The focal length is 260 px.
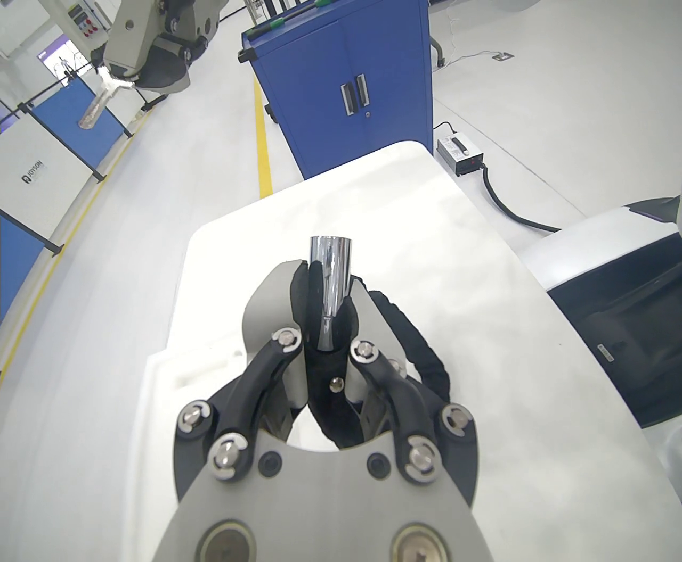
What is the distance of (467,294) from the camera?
1.123 feet

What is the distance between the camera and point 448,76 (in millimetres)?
1909

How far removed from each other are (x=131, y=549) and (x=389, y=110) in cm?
137.8

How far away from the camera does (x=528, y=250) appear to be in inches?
25.60

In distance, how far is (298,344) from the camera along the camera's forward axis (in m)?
0.089

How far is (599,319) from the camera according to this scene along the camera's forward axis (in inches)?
21.90

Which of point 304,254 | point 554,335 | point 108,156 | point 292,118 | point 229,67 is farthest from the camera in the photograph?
point 229,67

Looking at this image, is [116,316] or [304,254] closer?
[304,254]

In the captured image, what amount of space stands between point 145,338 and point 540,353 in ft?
5.624

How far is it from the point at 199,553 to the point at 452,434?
0.210 feet

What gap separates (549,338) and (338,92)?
1.054m

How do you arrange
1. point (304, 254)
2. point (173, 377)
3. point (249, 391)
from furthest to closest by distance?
1. point (304, 254)
2. point (173, 377)
3. point (249, 391)

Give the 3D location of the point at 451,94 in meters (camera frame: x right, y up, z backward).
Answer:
(0.893, 1.373, -1.755)

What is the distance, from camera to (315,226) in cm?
51.8

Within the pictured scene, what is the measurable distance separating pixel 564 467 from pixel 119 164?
5.158 meters

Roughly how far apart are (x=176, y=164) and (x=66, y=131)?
2032 millimetres

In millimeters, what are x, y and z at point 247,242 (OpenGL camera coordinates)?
(-175, 94, -564)

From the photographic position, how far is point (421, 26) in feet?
2.696

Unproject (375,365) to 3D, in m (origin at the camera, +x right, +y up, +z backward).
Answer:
(0.016, -0.027, -0.084)

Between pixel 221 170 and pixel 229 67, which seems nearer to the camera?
pixel 221 170

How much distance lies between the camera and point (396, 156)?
0.551m

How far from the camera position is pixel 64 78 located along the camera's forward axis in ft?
10.900

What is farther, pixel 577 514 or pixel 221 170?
pixel 221 170
